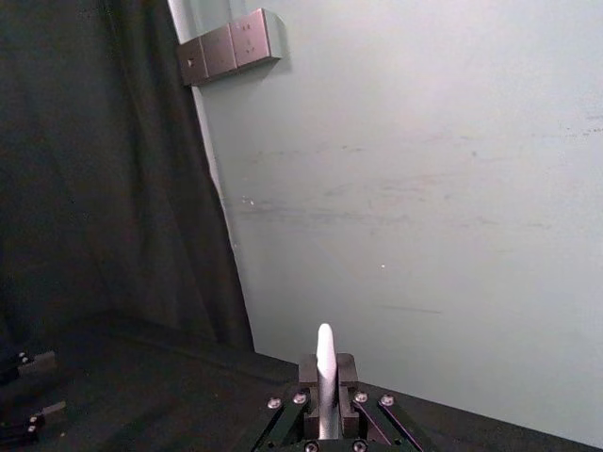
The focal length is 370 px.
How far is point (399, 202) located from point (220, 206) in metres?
0.46

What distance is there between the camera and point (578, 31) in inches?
19.31

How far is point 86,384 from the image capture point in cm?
57.1

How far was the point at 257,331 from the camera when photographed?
3.370 feet

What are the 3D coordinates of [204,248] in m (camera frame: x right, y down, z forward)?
(-0.243, 0.055, 0.939)

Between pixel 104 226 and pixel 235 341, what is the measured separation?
442 millimetres

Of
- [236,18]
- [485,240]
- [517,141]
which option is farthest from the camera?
[236,18]

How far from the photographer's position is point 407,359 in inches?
31.08

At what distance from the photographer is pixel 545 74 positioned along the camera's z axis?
522 mm

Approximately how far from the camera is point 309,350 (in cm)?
94.0

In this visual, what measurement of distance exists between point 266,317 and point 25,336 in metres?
0.53

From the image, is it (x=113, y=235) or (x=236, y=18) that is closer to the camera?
(x=236, y=18)

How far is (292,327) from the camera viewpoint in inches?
37.33

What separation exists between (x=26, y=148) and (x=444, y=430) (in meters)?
0.86

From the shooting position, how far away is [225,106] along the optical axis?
2.835 ft

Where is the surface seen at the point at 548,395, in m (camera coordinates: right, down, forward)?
(0.440, 0.301, 0.652)

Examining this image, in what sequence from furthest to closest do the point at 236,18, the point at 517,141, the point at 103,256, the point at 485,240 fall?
the point at 103,256, the point at 236,18, the point at 485,240, the point at 517,141

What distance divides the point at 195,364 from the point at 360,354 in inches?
16.58

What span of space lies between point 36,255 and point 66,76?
37.5 centimetres

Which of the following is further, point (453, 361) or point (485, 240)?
point (453, 361)

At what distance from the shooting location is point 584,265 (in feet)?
1.85

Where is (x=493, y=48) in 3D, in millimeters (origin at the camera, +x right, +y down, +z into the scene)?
(286, -265, 547)

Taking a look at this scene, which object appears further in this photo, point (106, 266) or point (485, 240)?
point (106, 266)
